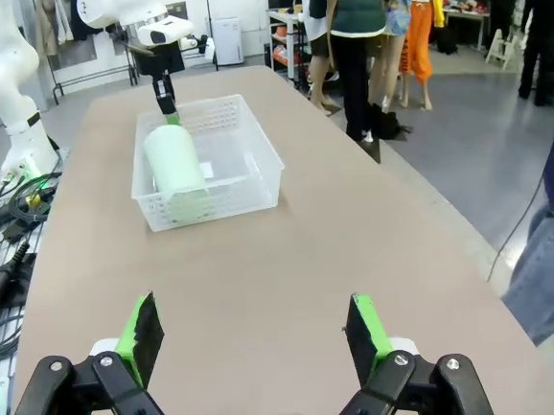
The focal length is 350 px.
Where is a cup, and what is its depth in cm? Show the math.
Location: (175, 173)
Edges: (155, 182), (199, 166)
Apparent span = √((199 - 155)² + (182 - 166)²) = 47 px
Physical span ≈ 7.1 cm
Depth = focal length · physical span / apparent span = 350 · 7.1 / 47 = 52.9 cm
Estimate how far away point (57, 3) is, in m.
2.952
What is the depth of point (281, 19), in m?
2.918
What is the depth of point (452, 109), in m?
2.717
